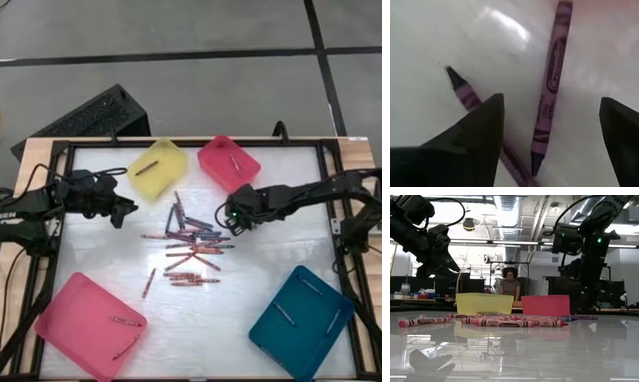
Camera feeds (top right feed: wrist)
Quick one: in the hand's frame, is the purple crayon at (551, 82) up or down from the tool line, and how far?
up: 7 millimeters
How far does the hand have to reach forward to get level with the purple crayon at (551, 82)?
13 millimeters
